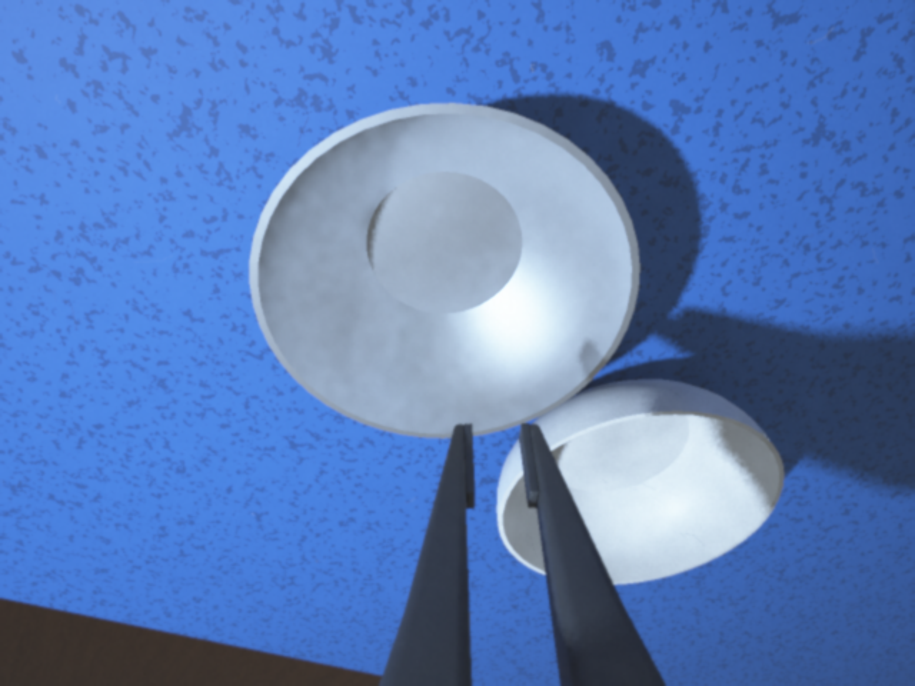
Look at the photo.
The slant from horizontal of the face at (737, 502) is 76 deg.
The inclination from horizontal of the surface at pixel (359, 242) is 41 deg.
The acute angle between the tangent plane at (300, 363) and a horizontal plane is 74 deg.
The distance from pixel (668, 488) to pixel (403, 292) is 15.4 cm.
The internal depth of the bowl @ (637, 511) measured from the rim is 3.4 cm.
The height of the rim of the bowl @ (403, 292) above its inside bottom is 3.4 cm.
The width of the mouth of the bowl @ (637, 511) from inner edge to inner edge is 10.3 cm.
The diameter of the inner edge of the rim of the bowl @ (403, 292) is 9.9 cm.
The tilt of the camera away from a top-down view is 37 deg.
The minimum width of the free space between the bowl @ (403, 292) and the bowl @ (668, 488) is 1.4 cm.
